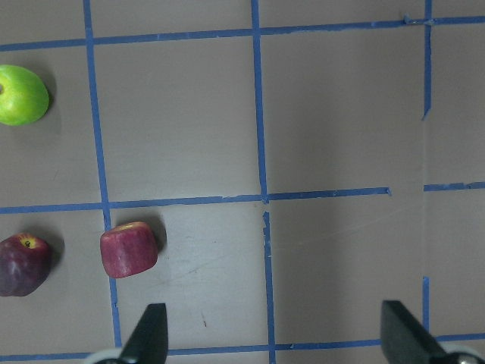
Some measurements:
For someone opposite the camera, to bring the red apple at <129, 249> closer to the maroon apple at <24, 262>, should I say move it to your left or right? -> right
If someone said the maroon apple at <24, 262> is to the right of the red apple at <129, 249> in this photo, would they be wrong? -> yes
